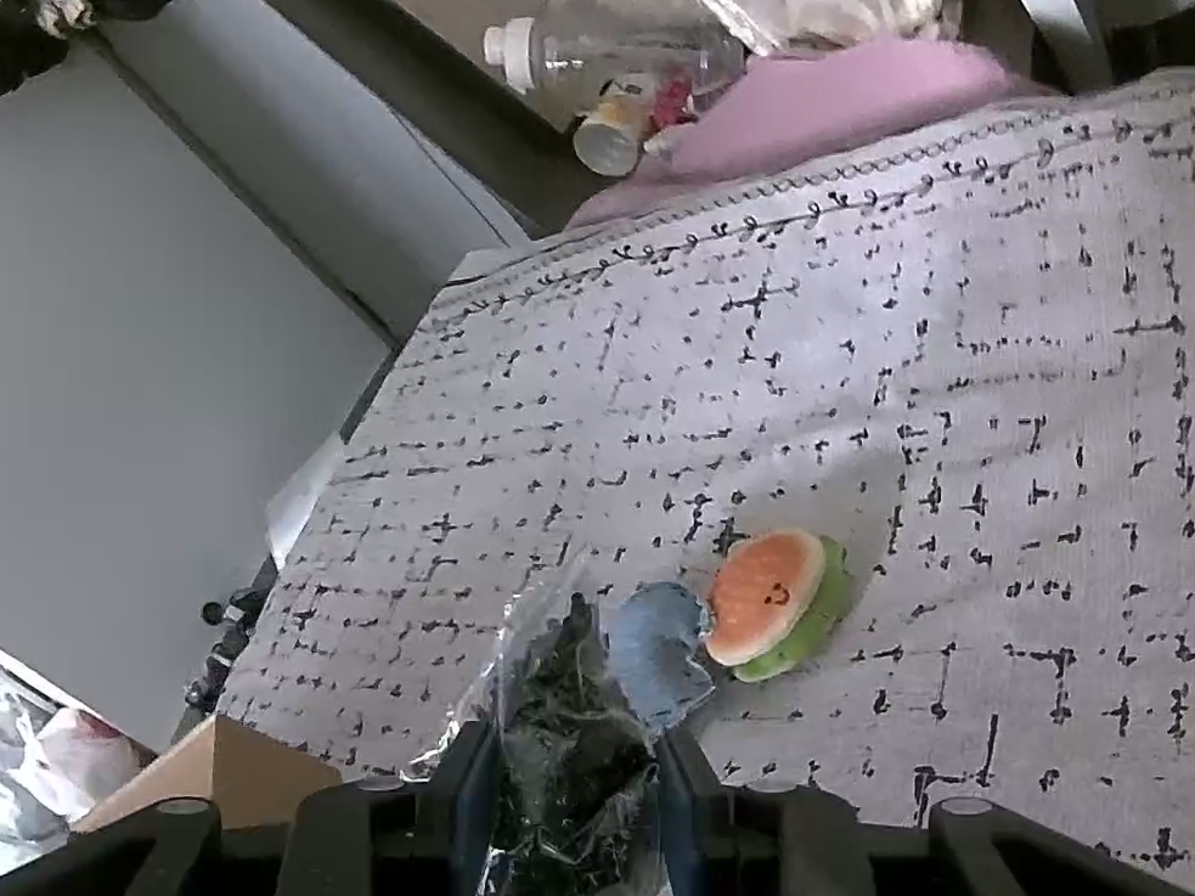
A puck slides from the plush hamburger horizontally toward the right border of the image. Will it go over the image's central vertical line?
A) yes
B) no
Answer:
B
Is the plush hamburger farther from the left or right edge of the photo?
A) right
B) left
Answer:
B
